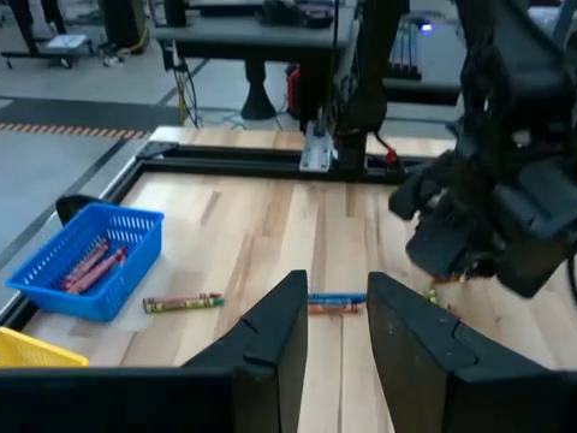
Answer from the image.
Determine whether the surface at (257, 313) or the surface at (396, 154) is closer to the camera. surface at (257, 313)
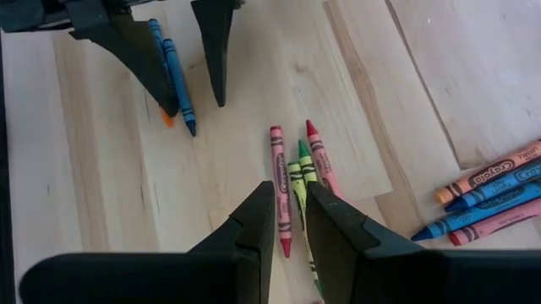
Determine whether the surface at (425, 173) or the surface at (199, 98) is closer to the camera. surface at (425, 173)
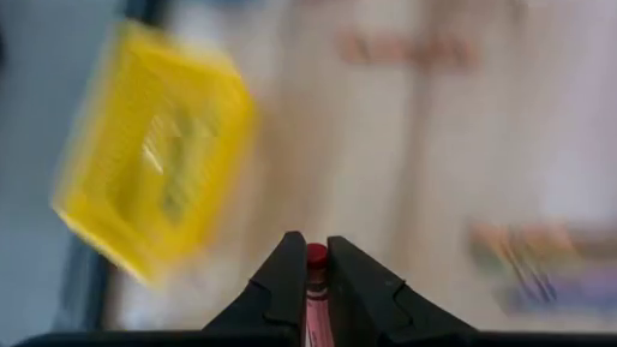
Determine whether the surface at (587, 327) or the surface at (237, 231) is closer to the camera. surface at (587, 327)
